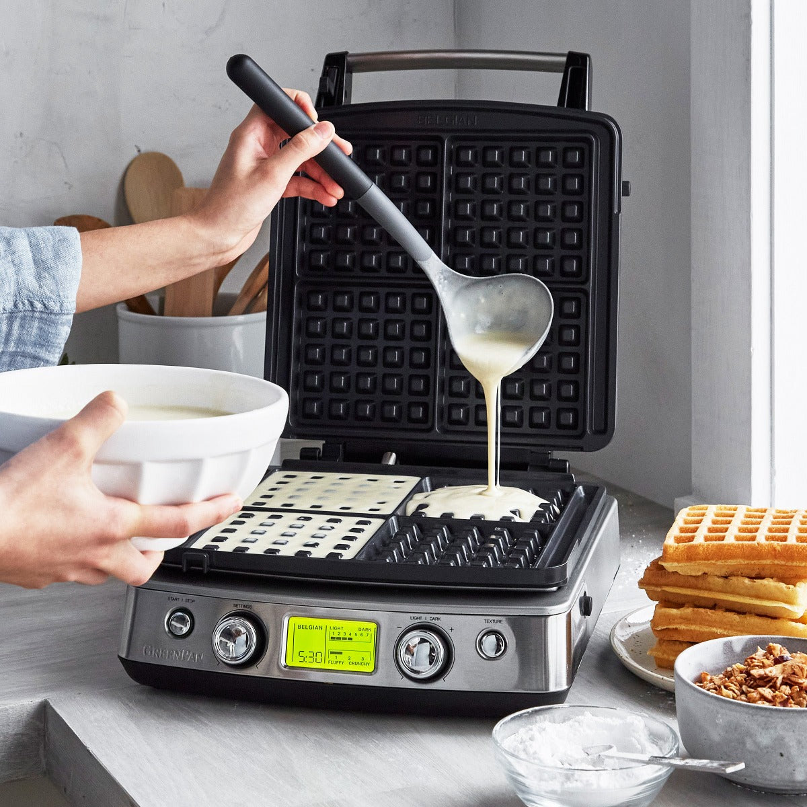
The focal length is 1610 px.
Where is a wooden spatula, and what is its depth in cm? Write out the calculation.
Location: (197, 284)
Edges: (187, 189), (192, 315)
Apparent size = √((192 − 187)² + (315 − 189)²) = 126 px
Physical size ≈ 11.1 cm
Depth = focal length × physical size ÷ apparent size = 1610 × 11.1 ÷ 126 = 141.8 cm
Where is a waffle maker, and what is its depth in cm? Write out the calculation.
Location: (415, 424)
Edges: (327, 705), (531, 56)
Apparent size = √((531 − 327)² + (705 − 56)²) = 680 px
Physical size ≈ 48.5 cm
Depth = focal length × physical size ÷ apparent size = 1610 × 48.5 ÷ 680 = 114.8 cm
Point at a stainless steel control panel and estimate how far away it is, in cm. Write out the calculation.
Location: (387, 629)
Edges: (124, 633), (592, 625)
Apparent size = √((592 − 124)² + (633 − 625)²) = 468 px
Physical size ≈ 26.7 cm
Depth = focal length × physical size ÷ apparent size = 1610 × 26.7 ÷ 468 = 91.9 cm
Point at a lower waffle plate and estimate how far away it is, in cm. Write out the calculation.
Location: (394, 539)
Edges: (168, 552), (590, 532)
Apparent size = √((590 − 168)² + (552 − 532)²) = 422 px
Physical size ≈ 26.2 cm
Depth = focal length × physical size ÷ apparent size = 1610 × 26.2 ÷ 422 = 100.0 cm
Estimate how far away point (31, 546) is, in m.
0.758
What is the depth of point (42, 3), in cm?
145.3
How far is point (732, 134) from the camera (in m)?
1.209
